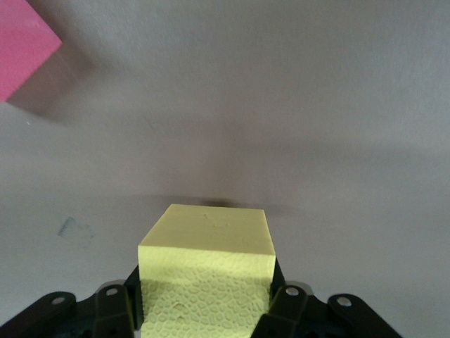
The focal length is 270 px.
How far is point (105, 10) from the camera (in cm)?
16.7
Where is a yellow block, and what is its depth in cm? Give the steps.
Pixel: (207, 257)
Endpoints: (139, 271), (273, 271)
Size in the image = 273 - 139 = 134 px
Physical size ≈ 5.8 cm
Distance = focal length * physical size / size in the image = 270 * 5.8 / 134 = 11.7 cm
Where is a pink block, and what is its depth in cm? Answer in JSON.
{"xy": [29, 41], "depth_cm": 15.7}
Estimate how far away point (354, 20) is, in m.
0.17
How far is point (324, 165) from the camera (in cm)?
19.6
